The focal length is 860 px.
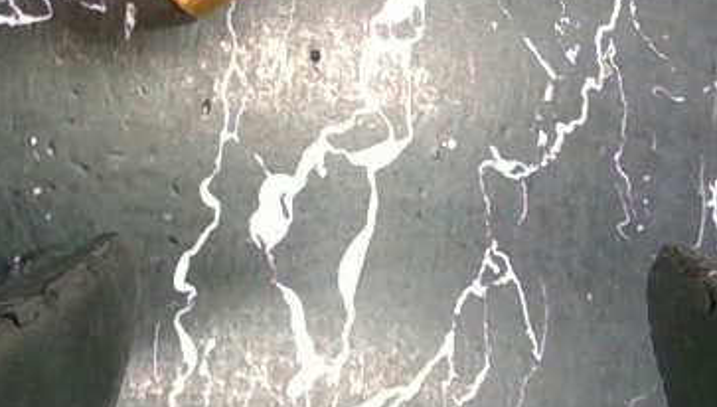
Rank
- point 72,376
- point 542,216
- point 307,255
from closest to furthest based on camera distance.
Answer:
point 72,376 → point 307,255 → point 542,216

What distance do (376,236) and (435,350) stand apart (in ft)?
0.131

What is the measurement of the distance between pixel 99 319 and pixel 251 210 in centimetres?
10.4

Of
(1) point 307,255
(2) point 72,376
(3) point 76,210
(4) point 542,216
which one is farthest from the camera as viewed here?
(4) point 542,216

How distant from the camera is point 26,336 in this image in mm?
109

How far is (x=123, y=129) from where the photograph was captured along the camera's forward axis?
0.224m

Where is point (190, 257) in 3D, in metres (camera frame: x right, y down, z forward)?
(-0.044, 0.014, 0.232)

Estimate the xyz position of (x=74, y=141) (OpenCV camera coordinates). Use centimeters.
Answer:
(-7.2, -1.6, 22.0)

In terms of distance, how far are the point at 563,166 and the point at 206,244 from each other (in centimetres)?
11.5

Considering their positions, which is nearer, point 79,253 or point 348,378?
point 79,253

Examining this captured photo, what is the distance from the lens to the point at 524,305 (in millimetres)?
268

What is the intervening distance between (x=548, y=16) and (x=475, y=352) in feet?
0.352

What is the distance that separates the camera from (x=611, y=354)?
281 mm

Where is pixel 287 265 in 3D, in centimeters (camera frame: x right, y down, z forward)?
(-1.9, 1.7, 24.1)

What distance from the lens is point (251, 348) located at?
239mm

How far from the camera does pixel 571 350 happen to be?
0.903 ft

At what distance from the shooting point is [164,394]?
0.760 feet

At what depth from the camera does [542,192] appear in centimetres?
26.8

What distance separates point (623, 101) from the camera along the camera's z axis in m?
0.277

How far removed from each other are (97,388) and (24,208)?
97 millimetres

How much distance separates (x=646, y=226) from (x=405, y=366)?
0.096 meters
